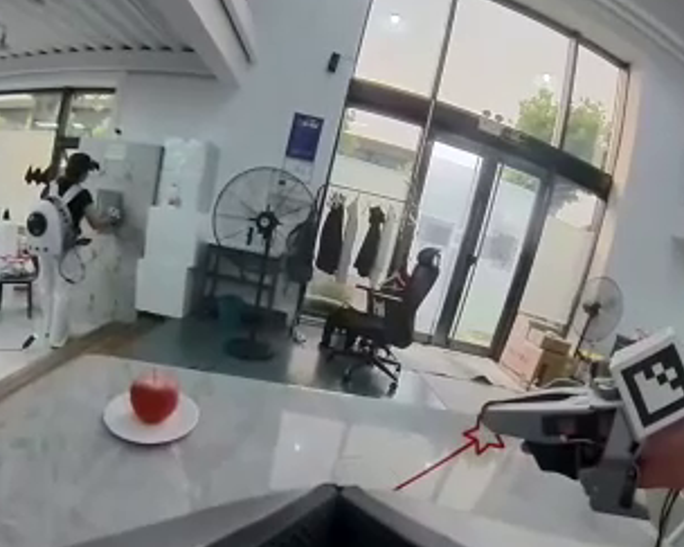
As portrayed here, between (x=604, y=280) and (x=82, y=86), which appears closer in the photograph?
(x=82, y=86)

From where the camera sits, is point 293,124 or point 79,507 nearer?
point 79,507

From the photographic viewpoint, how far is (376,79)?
336.6 centimetres

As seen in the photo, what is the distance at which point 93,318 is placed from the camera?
283.7 cm

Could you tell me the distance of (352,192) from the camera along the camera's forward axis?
3.50m

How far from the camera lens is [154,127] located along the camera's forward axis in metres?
3.07

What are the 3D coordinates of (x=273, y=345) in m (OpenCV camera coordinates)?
(-0.583, 0.604, 2.799)

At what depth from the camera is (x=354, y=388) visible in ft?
7.77

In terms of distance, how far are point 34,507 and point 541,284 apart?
4.52m

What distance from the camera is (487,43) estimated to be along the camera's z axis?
3.42m

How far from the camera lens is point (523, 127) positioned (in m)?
3.57

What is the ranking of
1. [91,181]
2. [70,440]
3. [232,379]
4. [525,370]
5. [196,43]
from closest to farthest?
[70,440] < [232,379] < [196,43] < [91,181] < [525,370]

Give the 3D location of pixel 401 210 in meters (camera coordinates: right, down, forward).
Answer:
(0.612, -0.657, 3.510)

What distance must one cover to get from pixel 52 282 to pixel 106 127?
6.274ft

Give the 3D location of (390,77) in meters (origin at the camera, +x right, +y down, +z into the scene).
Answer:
(0.502, -2.051, 3.376)

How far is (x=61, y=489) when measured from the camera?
0.933ft

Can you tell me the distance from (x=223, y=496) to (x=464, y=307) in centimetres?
378.7

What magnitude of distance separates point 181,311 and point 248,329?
642 mm

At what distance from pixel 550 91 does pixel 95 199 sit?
195.55 inches

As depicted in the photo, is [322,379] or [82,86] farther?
[82,86]

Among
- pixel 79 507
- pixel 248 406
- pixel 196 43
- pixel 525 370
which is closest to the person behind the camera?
pixel 79 507

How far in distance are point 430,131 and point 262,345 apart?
2.73 metres

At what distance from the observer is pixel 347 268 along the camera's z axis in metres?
3.18
